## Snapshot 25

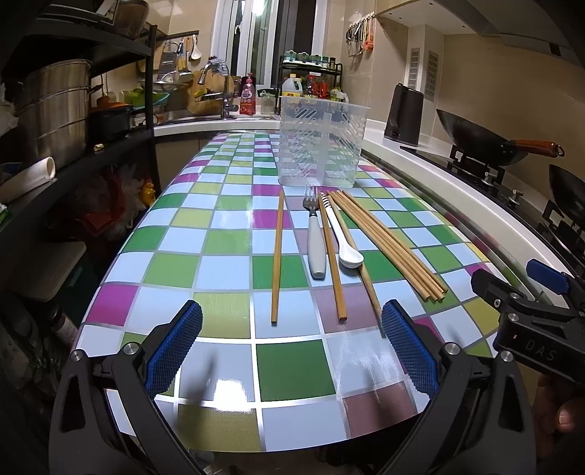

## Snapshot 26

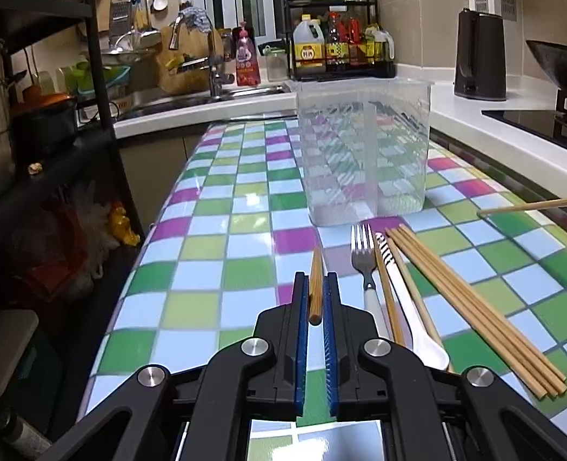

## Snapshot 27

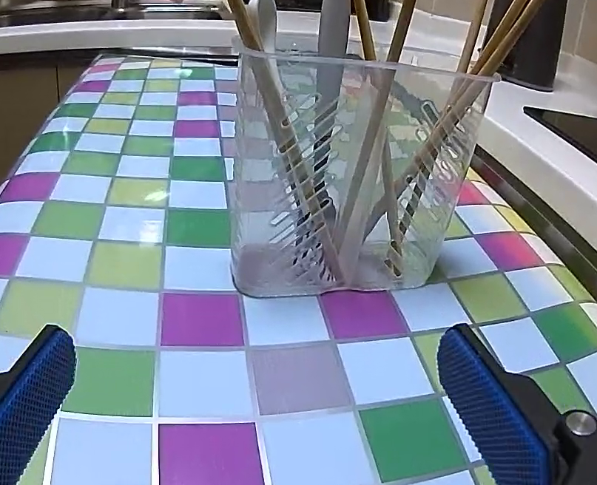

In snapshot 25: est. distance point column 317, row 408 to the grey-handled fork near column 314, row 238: 17 centimeters
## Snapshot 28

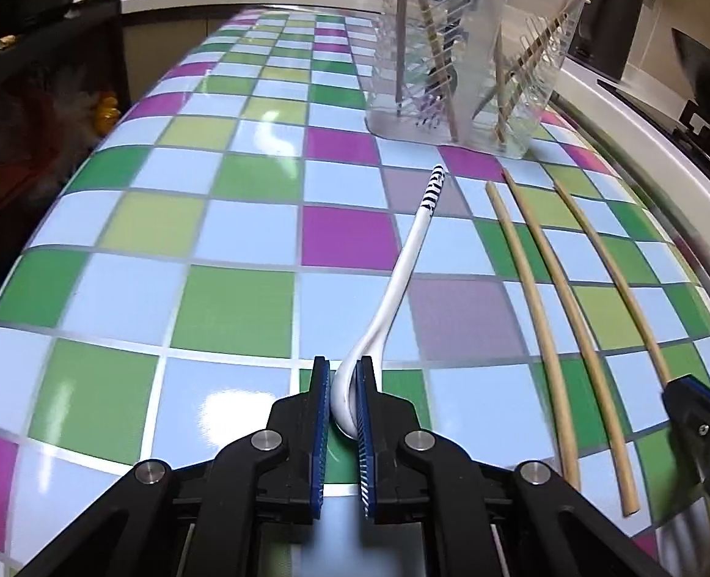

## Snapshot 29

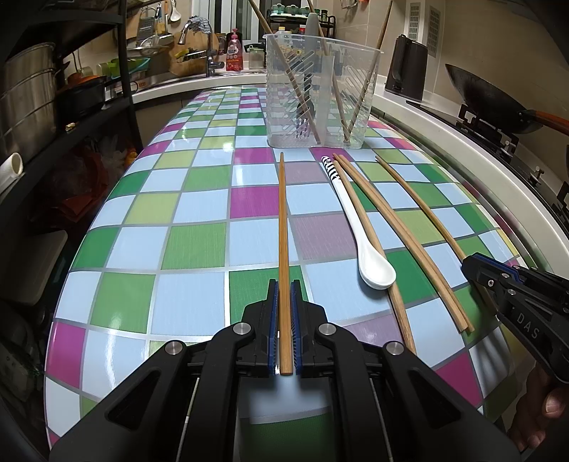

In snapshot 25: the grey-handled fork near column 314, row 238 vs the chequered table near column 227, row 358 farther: The grey-handled fork
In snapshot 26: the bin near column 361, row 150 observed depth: 34 centimeters
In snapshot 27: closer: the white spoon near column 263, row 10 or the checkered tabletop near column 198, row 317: The white spoon
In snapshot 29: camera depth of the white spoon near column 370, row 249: 15 centimeters
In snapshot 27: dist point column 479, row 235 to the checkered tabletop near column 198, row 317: 25 centimeters
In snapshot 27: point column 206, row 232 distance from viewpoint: 34 centimeters
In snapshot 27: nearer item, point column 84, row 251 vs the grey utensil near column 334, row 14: The grey utensil near column 334, row 14
